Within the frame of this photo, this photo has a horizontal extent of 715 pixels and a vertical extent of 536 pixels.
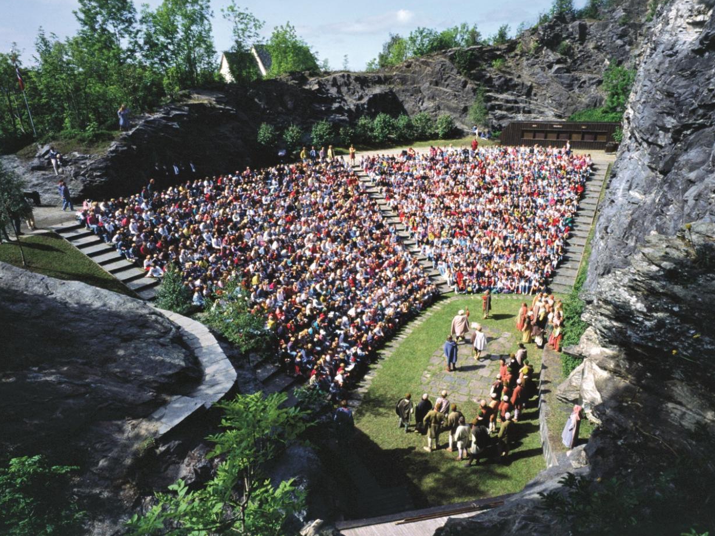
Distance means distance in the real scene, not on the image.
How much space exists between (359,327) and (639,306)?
1204cm

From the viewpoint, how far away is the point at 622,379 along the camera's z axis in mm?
9353

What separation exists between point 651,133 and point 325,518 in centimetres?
1798

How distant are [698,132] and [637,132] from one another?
3.68 meters

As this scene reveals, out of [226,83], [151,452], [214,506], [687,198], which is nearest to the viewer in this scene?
[214,506]

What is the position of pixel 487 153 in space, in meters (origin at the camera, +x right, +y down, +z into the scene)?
(11.24, -9.92, 36.54)

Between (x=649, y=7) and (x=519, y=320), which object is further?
(x=649, y=7)

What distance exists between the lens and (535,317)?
18393 mm

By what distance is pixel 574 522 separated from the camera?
6.48 m

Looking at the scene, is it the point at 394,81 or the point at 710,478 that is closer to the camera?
the point at 710,478

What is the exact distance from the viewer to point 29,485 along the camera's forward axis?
20.3ft

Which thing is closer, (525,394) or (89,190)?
(525,394)

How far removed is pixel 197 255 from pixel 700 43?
2228 centimetres

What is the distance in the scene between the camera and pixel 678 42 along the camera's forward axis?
1572 centimetres

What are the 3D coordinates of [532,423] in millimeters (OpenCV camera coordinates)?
(5759, 5103, 13865)

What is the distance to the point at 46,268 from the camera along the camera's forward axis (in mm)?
19528

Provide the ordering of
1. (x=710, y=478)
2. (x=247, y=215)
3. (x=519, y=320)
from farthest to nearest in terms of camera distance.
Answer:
(x=247, y=215), (x=519, y=320), (x=710, y=478)

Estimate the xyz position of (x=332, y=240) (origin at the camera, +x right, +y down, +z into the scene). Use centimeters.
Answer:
(-147, -167, 2572)

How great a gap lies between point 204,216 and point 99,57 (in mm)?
22275

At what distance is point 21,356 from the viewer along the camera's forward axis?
408 inches

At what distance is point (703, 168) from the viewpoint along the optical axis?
13086 mm

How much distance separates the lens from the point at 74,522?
6082 millimetres

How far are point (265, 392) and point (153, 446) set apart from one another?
5.61 metres
